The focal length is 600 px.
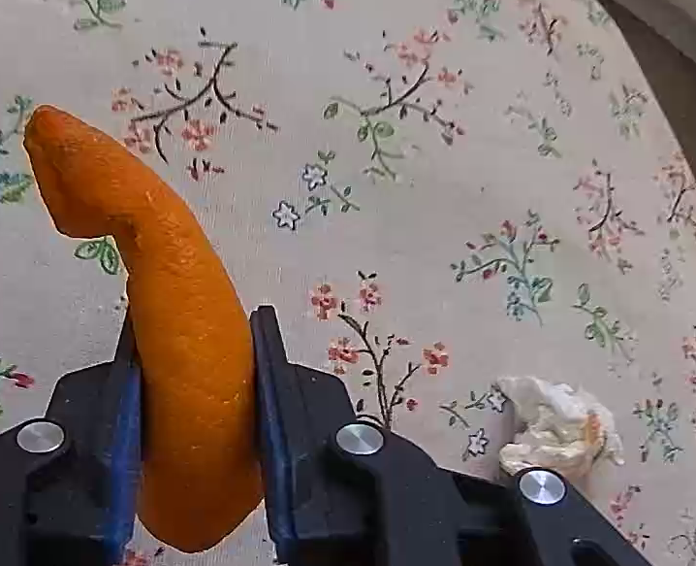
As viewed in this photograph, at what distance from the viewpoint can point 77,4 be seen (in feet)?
0.60

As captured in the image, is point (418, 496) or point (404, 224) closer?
point (418, 496)

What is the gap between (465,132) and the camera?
0.792 ft

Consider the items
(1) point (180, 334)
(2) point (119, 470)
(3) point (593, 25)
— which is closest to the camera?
(2) point (119, 470)

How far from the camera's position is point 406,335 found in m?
0.21

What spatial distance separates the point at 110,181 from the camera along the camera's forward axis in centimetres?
9.5

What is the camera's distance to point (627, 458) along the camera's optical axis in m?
0.23

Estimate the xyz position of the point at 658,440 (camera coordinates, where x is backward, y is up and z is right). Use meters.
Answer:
(-0.247, -0.077, 0.148)

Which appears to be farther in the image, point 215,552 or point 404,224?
point 404,224

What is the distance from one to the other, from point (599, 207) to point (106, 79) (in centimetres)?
22.8

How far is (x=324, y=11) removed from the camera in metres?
0.23

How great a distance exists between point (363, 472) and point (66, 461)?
4.0 centimetres

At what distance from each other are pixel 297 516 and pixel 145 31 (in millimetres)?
179

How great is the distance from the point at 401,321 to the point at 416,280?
0.056 ft

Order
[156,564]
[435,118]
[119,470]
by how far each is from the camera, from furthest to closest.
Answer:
[435,118] > [156,564] > [119,470]

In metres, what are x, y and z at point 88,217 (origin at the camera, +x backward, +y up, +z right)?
(-0.098, 0.011, -0.045)

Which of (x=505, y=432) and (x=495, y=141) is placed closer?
(x=505, y=432)

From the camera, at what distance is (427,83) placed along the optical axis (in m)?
0.24

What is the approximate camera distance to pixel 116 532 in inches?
2.68

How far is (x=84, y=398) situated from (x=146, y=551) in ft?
0.28

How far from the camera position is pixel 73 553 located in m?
0.07

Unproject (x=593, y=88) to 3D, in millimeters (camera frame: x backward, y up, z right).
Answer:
(-301, 99, 141)

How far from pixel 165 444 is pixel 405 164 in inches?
6.18
